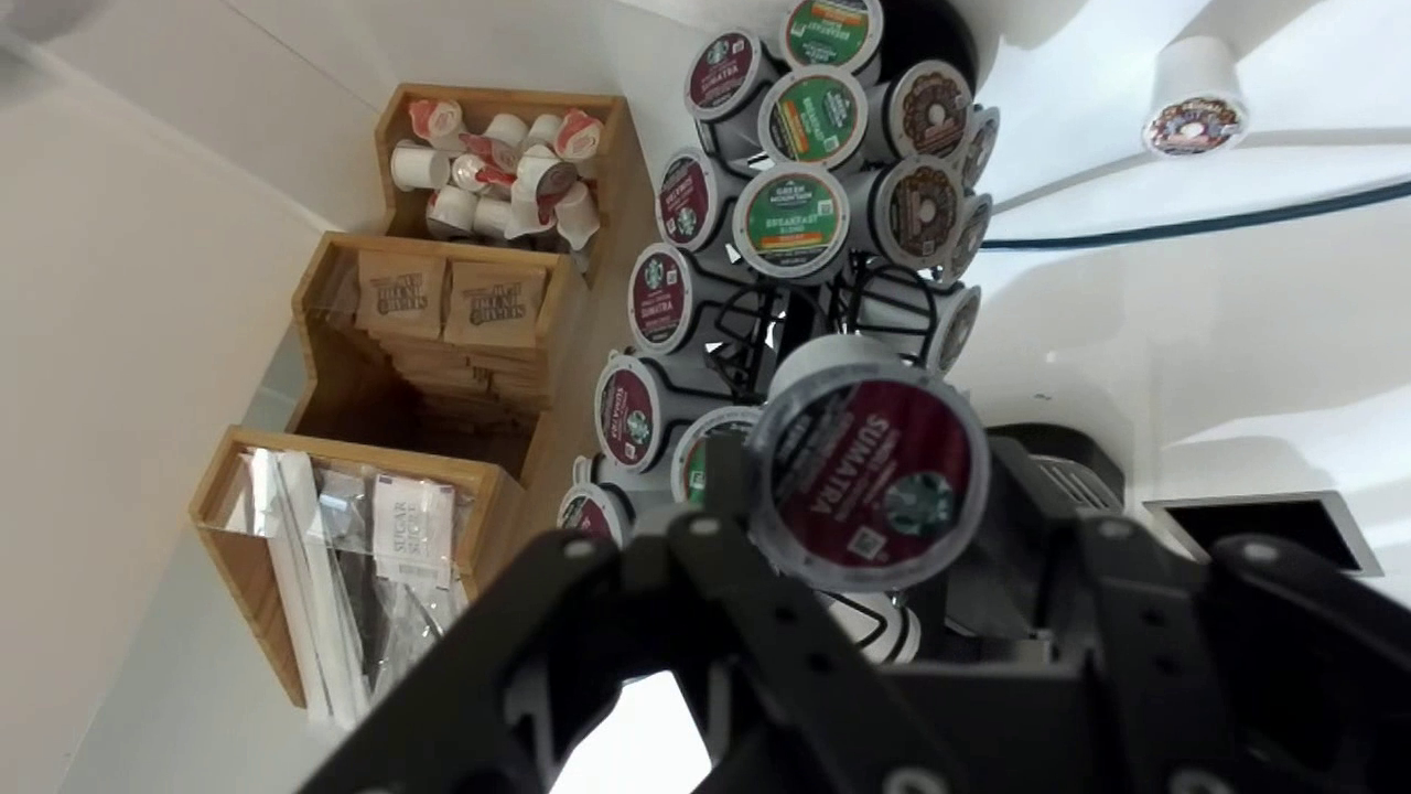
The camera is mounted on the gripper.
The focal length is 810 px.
(1) Is the breadth of the green-lidded pod smaller than 10 centimeters? Yes or no?
Solution: yes
(2) Which sits in front relative to the camera, the green-lidded pod or the coffee capsule? Use a full sentence.
Solution: Comparing how far the green-lidded pod and the coffee capsule are from the camera, the nearer is the coffee capsule.
